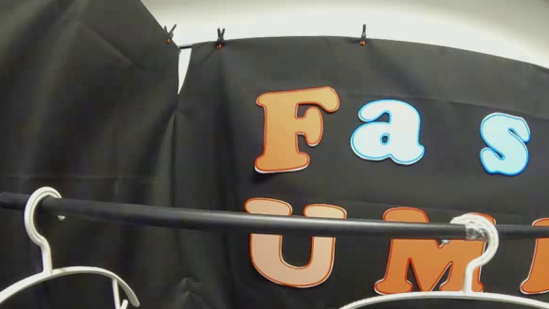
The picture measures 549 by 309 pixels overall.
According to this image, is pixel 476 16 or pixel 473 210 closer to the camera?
pixel 473 210

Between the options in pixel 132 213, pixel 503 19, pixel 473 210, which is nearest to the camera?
pixel 132 213

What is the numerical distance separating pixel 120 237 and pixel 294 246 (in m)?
0.56

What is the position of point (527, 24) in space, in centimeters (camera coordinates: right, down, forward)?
(110.4, -79.6, 94.0)

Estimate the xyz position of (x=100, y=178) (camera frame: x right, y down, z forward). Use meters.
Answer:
(-0.484, 0.050, 0.732)

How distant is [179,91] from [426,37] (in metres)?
1.01

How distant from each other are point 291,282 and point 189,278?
397mm

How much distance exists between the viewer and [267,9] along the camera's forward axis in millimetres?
1215

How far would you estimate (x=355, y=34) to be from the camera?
42.95 inches

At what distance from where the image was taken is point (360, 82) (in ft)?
3.33

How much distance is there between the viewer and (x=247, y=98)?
1110 millimetres

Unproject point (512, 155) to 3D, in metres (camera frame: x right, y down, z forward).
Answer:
(0.771, -0.028, 0.777)

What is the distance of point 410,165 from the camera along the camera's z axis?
88.6 cm

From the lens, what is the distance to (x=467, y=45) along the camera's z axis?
970 millimetres

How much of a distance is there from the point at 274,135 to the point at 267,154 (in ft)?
0.25

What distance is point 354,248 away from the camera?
86.5 centimetres

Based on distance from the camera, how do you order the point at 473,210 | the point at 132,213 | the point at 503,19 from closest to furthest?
the point at 132,213
the point at 473,210
the point at 503,19

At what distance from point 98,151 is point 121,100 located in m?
0.20

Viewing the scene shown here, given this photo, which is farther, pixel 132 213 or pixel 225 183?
pixel 225 183

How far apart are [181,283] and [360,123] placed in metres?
0.90

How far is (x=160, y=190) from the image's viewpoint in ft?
3.35

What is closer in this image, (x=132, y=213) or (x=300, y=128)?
(x=132, y=213)

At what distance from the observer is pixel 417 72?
96.0 cm
